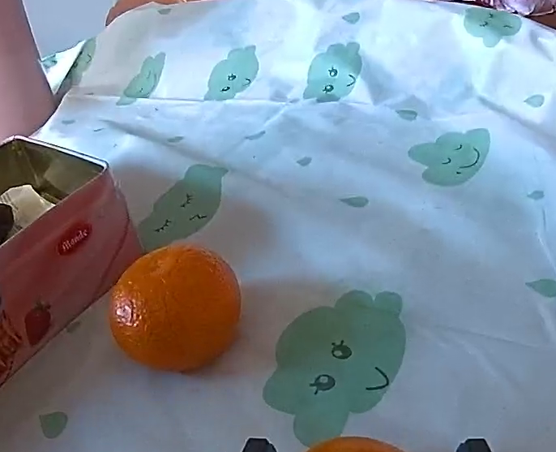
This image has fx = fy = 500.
Question: The tin at <48, 272> — depth, in m? Format: JSON
Answer: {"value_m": 0.193}

Question: Please verify whether the lens is less than 0.08 m from pixel <296, 270>. Format: JSON
Answer: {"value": false}

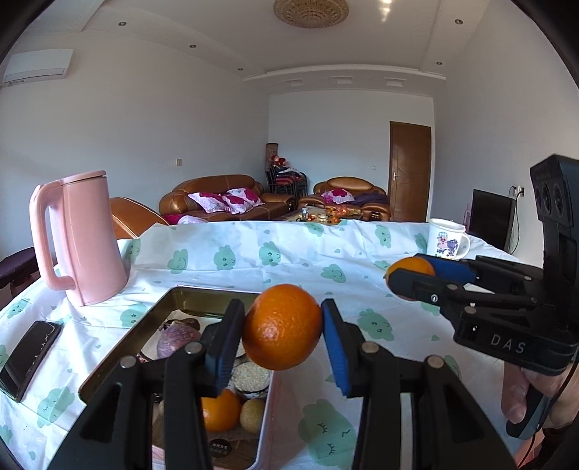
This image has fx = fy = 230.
Question: The cloud-printed tablecloth at <252, 254> — depth, in m? Format: JSON
Answer: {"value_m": 0.453}

Question: Please verify whether the lens is less than 6.7 m from pixel <448, 191>. Format: JSON
Answer: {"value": true}

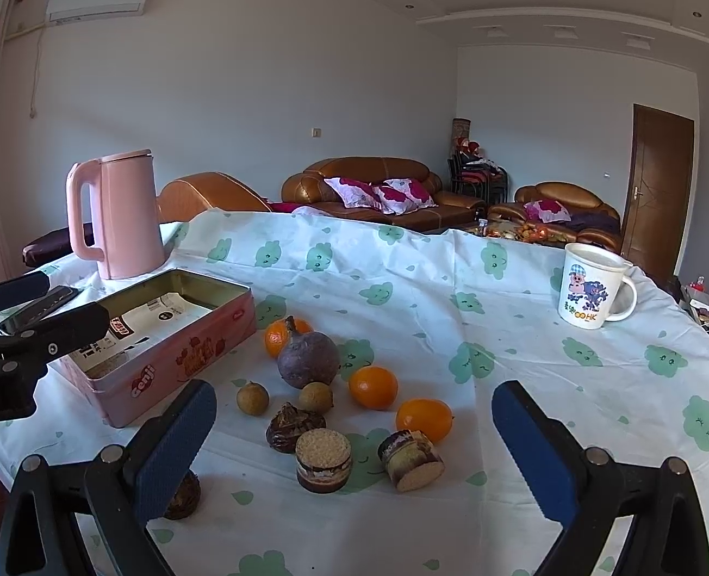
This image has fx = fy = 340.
Question: The pink tin box at <169, 369> — depth, in m? Format: JSON
Answer: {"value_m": 0.247}

Question: Please verify whether the lens is less than 0.7 m from the white cloth at <458, 292>. Format: JSON
Answer: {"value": true}

